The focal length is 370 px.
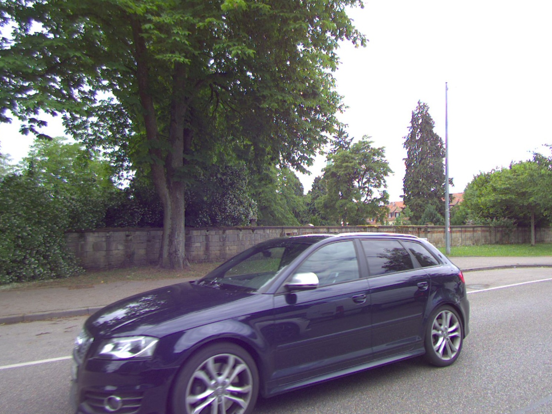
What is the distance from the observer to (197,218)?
575 inches

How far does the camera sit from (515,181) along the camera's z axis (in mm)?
26222

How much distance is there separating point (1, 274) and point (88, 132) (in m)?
7.61

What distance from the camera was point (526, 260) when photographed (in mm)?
15261

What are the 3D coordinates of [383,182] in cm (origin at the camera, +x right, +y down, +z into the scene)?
(1604, -348, 5543)

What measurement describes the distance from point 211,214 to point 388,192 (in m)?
49.3

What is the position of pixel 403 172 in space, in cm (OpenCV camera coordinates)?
(1946, -497, 5663)

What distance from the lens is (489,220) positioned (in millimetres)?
28445

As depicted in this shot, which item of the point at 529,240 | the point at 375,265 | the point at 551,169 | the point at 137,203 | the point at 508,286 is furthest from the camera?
the point at 529,240

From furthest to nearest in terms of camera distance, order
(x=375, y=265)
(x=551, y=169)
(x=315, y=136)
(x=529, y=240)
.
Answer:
1. (x=529, y=240)
2. (x=551, y=169)
3. (x=315, y=136)
4. (x=375, y=265)

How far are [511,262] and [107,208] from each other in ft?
52.3

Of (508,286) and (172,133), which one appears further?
(172,133)

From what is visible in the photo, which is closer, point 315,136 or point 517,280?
point 517,280

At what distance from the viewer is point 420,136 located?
55091 mm

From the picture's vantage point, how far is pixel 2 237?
9.38m

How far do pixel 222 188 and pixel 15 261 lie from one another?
7490 millimetres

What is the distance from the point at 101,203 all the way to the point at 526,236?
104ft

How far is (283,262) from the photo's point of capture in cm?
480

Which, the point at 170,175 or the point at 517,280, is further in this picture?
the point at 170,175

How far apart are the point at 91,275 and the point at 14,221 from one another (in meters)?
2.30

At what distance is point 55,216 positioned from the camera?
11.6 m

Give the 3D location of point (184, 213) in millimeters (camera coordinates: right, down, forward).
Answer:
(-3747, 275, 15431)

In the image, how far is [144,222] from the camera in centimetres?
1444
